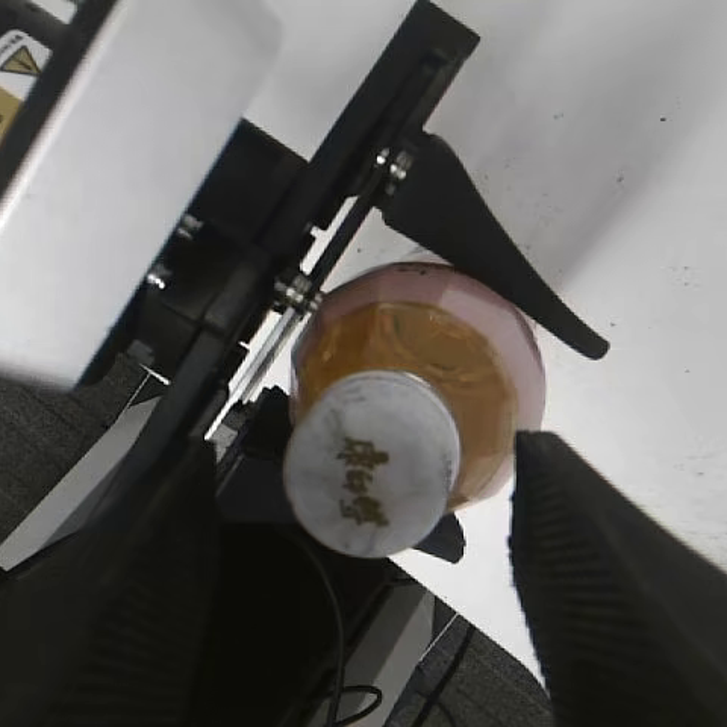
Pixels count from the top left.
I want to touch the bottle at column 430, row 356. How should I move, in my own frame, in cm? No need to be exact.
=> 2 centimetres to the right, then 0 centimetres up, then 5 centimetres forward
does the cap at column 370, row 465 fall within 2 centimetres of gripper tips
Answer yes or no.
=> Yes
